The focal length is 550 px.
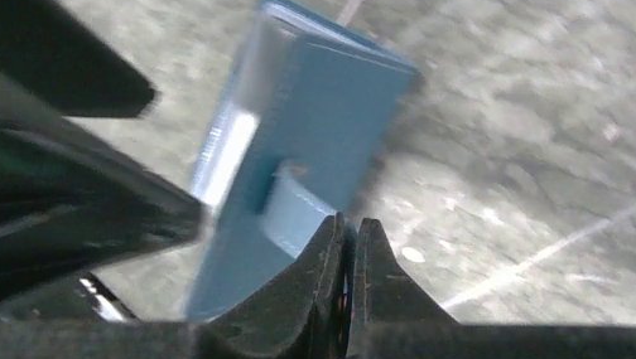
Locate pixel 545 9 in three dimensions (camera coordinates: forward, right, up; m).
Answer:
(0.199, 0.087, 0.065)

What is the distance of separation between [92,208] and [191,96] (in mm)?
146

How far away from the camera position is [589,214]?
0.203 meters

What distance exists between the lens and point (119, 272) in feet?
1.040

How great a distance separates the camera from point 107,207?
0.142 meters

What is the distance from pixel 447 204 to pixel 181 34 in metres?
0.154

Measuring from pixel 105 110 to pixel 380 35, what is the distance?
4.41 inches

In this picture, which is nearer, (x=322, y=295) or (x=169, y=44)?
(x=322, y=295)

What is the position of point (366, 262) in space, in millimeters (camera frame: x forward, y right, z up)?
(106, 10, -16)

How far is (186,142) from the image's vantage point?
28.3 cm

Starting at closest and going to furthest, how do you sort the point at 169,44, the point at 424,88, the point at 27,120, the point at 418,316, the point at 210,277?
the point at 418,316 → the point at 27,120 → the point at 210,277 → the point at 424,88 → the point at 169,44

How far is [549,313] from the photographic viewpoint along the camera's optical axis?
215 millimetres

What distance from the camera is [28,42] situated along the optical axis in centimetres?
18.3

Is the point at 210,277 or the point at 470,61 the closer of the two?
the point at 210,277

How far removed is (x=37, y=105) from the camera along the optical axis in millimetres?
121

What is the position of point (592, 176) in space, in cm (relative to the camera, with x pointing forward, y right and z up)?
(20.0, 10.5, 0.1)

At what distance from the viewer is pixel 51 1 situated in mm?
179

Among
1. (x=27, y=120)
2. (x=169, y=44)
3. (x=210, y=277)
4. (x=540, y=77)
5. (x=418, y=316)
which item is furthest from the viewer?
(x=169, y=44)

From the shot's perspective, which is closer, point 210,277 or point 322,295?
point 322,295

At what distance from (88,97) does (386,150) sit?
4.61 inches

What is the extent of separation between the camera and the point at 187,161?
11.18 inches

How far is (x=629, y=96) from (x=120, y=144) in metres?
0.246

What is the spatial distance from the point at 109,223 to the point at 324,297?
0.256 ft
